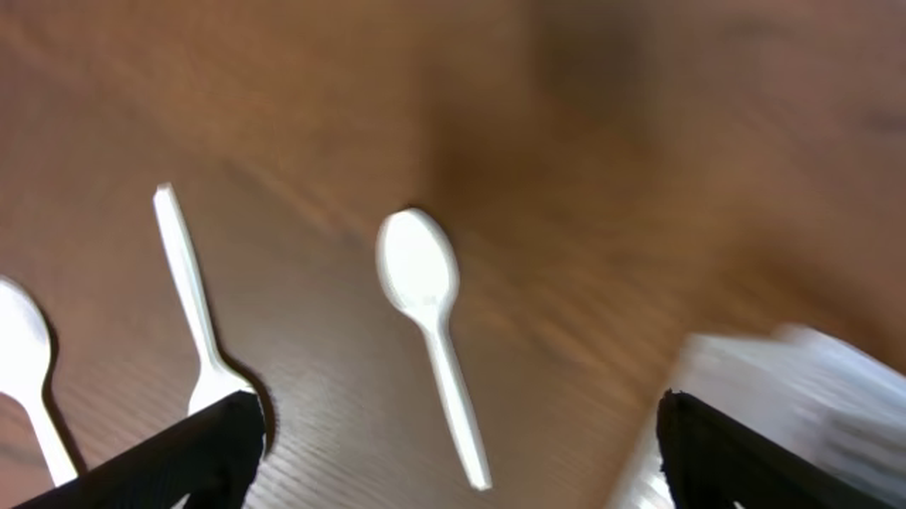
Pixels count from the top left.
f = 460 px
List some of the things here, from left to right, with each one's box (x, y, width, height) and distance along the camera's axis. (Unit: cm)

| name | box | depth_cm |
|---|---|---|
| white plastic spoon | [0, 277, 78, 209] | 24.4 |
| white plastic spoon | [153, 184, 102, 232] | 25.4 |
| white plastic spoon | [377, 209, 114, 282] | 26.6 |

